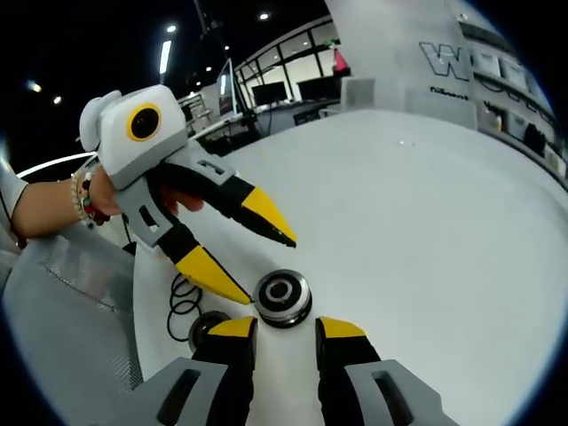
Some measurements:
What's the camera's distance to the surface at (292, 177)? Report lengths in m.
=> ~0.308 m
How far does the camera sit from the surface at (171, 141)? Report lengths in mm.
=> ~113 mm
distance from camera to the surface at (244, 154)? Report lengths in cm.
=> ~51.8 cm
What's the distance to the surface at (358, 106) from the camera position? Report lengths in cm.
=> ~136.1 cm
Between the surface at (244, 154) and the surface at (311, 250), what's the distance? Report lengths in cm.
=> ~44.1 cm
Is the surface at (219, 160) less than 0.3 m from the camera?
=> Yep
